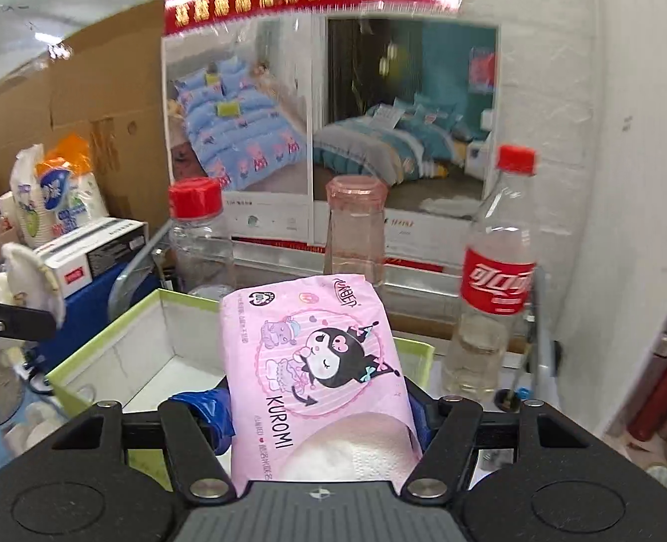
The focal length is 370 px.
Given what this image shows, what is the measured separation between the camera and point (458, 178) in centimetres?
37.7

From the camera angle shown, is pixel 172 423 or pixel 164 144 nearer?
pixel 172 423

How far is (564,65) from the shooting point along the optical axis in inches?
11.27

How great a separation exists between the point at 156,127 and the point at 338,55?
27.8cm

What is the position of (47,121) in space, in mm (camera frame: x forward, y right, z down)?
(512, -541, -297)

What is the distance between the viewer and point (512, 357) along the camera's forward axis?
1.218 ft

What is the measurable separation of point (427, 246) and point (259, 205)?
209 mm

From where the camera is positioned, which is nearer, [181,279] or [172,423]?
[172,423]

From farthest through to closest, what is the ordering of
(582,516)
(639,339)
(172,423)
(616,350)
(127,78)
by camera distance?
(127,78), (616,350), (639,339), (172,423), (582,516)

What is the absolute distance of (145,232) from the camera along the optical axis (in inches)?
17.94

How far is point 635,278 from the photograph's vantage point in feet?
0.72

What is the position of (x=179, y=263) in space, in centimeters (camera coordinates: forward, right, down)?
(36.5, -16.1, -1.0)

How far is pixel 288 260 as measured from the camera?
1.329ft

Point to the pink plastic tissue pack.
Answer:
(314, 363)

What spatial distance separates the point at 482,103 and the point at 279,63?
22.2 cm

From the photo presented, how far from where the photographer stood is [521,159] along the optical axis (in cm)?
23.3

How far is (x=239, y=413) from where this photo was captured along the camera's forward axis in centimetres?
10.9

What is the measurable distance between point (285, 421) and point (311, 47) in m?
0.38
